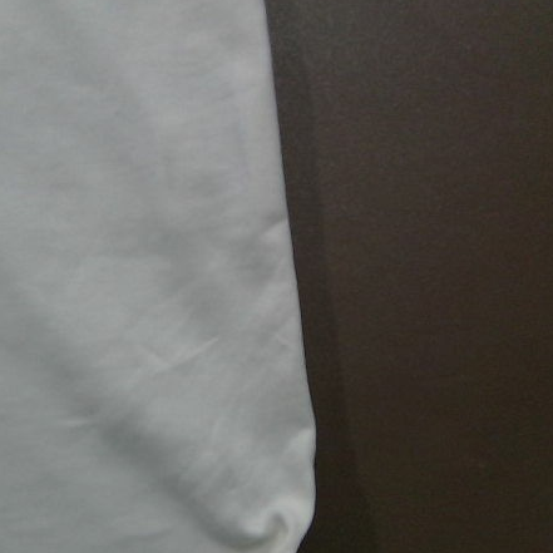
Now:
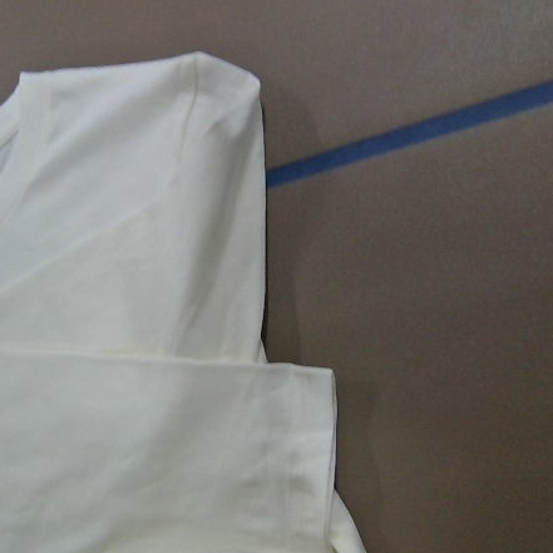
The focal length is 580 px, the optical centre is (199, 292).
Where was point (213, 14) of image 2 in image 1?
out of view
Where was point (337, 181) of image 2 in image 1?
out of view
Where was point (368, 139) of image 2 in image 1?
out of view
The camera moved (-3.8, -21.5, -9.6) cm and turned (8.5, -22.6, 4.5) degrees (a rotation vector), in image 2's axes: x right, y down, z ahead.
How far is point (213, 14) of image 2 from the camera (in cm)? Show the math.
Same point in image 1: out of view, so can't triangulate
Estimated depth ≈ 34.6 cm
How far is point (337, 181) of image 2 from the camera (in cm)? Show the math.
Same point in image 1: out of view, so can't triangulate
Estimated depth ≈ 30.1 cm
